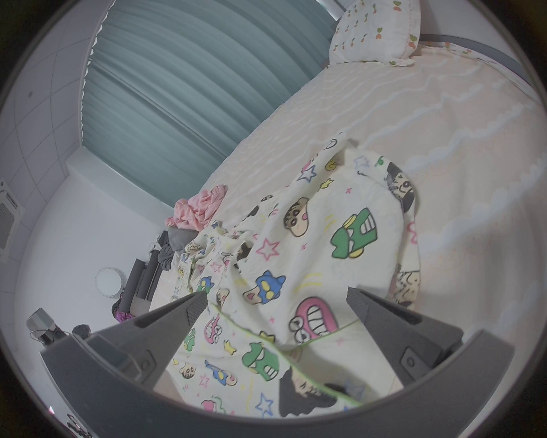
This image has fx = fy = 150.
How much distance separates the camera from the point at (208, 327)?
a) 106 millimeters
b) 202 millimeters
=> b
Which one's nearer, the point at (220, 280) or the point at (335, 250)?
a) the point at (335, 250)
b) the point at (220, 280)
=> a
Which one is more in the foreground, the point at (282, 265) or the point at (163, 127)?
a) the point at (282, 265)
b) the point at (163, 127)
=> a
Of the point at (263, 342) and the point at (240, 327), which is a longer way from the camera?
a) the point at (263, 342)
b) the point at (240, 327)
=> b
